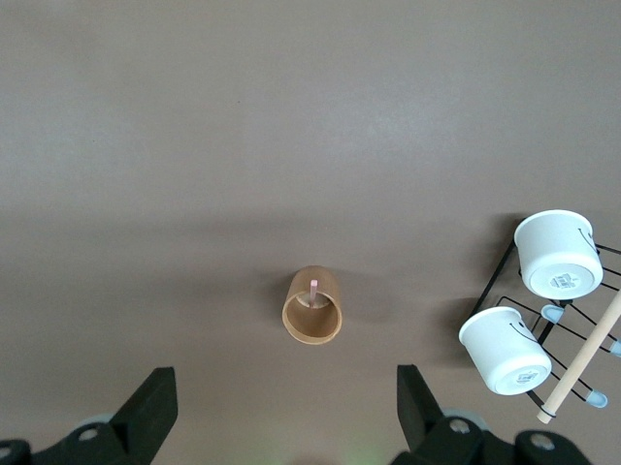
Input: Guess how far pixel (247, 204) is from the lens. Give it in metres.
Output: 0.615 metres.
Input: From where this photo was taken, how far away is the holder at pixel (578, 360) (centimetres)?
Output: 46.4 centimetres.
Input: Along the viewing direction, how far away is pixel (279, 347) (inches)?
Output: 26.0 inches.
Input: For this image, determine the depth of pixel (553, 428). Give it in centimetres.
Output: 67.1 centimetres.
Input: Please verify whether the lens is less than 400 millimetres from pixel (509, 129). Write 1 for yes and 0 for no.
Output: 0
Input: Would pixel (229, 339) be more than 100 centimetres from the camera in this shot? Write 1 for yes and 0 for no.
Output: 0
